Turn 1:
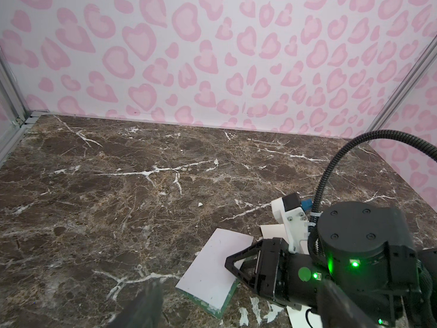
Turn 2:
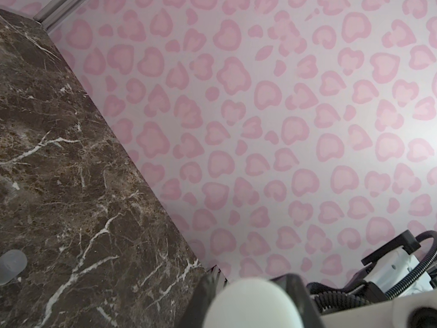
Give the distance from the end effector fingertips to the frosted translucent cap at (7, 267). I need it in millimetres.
333
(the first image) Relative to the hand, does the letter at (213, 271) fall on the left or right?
left
